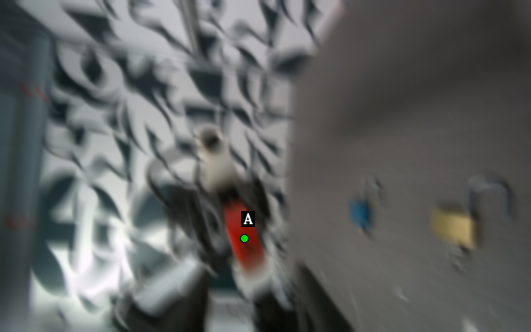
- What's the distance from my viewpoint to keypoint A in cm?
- 13.9 centimeters
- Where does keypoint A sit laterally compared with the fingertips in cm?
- left 0.6 centimeters
